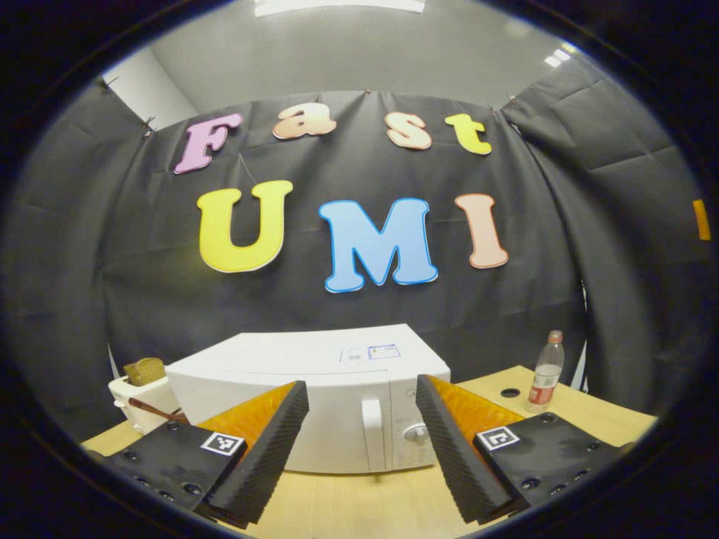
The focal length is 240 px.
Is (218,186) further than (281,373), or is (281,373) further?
(218,186)

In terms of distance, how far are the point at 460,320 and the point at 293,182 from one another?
0.768 m

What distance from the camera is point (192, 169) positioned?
0.710m

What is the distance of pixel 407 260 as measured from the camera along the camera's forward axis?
73.7cm

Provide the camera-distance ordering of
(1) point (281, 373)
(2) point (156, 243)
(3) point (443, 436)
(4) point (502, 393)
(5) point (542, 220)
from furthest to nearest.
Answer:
(5) point (542, 220)
(2) point (156, 243)
(4) point (502, 393)
(1) point (281, 373)
(3) point (443, 436)

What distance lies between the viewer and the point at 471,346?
2.288 feet

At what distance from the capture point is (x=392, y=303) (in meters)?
0.722

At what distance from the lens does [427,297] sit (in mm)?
730

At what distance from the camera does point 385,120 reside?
81.6 centimetres

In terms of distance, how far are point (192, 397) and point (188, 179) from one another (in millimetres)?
880

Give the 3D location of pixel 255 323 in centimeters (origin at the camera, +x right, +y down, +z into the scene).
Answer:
(-32.3, 18.6, 67.2)

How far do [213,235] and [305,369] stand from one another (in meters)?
0.631

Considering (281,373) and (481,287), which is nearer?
(281,373)

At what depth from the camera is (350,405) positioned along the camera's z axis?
246 mm

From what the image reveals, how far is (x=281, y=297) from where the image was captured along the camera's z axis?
0.694 metres

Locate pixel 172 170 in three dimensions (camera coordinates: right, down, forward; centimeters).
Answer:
(-78.7, -48.5, 69.4)

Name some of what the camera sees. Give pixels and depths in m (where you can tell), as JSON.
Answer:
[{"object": "white toaster-like box", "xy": [135, 389]}, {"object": "door handle", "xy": [371, 434], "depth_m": 0.229}, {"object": "wooden table", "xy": [356, 509]}, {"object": "dial", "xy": [416, 432], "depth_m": 0.249}, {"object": "plastic bottle", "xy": [545, 370], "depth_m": 0.340}, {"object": "microwave oven", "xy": [311, 397]}]

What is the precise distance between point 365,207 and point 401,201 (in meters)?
0.123
